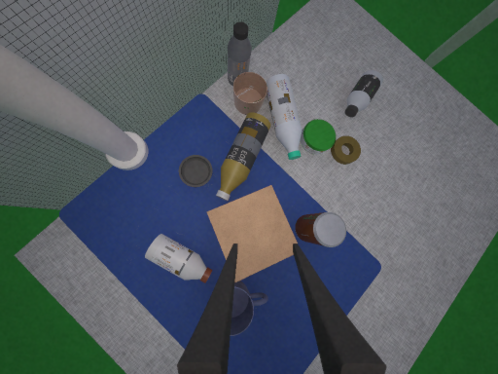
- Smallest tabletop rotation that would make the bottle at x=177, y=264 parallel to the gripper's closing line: 29 degrees
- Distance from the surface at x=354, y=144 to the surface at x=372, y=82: 16.3 cm
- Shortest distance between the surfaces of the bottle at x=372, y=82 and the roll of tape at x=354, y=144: 5.4 cm
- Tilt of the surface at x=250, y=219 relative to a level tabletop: 0 degrees
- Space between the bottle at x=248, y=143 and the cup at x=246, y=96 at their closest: 1.7 cm
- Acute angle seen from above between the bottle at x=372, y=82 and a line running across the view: 55 degrees
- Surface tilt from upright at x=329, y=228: 90 degrees
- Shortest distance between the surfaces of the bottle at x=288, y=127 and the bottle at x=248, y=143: 1.0 cm
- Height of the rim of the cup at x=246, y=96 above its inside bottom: 5.4 cm
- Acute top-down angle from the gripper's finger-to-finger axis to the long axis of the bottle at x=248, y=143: 66 degrees
